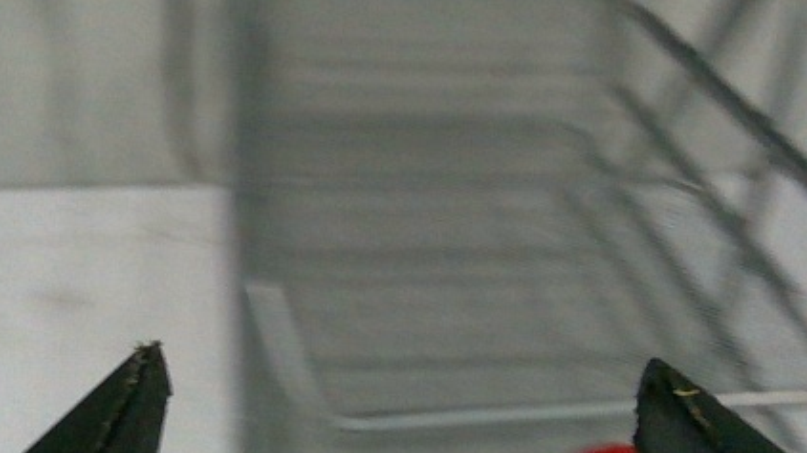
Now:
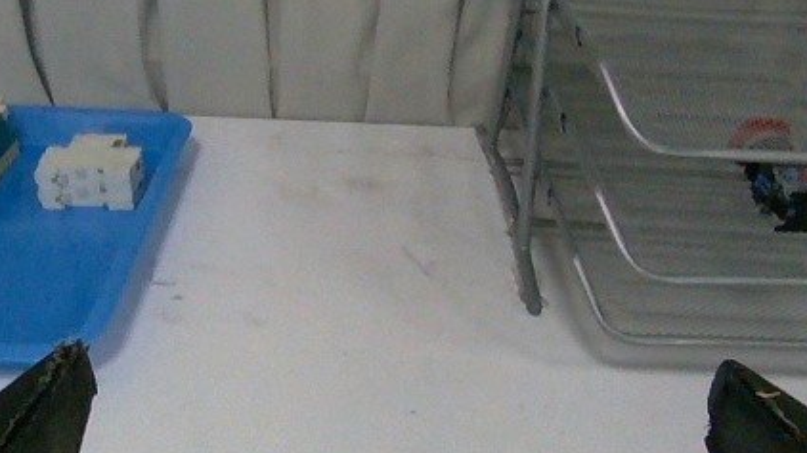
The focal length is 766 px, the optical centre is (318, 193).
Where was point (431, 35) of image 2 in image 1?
[143, 91]
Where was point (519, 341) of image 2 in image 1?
out of view
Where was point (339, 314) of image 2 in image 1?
out of view
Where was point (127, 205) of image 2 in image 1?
out of view
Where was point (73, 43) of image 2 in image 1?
out of view
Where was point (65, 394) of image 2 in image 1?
on the gripper
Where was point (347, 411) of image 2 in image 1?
out of view
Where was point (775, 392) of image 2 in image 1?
on the gripper
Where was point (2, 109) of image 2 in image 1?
out of view
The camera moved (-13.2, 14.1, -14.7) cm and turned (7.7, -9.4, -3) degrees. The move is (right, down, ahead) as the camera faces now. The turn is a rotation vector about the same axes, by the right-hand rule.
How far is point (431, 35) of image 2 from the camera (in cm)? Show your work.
Match in image 1: (143, 91)
Lens distortion: small
With the camera's turn undone = (143, 91) rotated by (-7.7, 9.4, 3) degrees = (275, 190)
Parallax in x = 275 - 431 = -156 px
Pixels from centre = 275 - 318 = -43 px
Depth = (focal length * move right - pixels from centre * move ahead) / parallax = (766 * (-13.2) - (-43) * (-14.7)) / (-156) = (-10111.2 - 632.1) / (-156) = -10743.3 / (-156) = 68.9 cm
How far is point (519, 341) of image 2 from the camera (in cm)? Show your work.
Match in image 1: out of view, so can't triangulate
Depth: about 50.2 cm
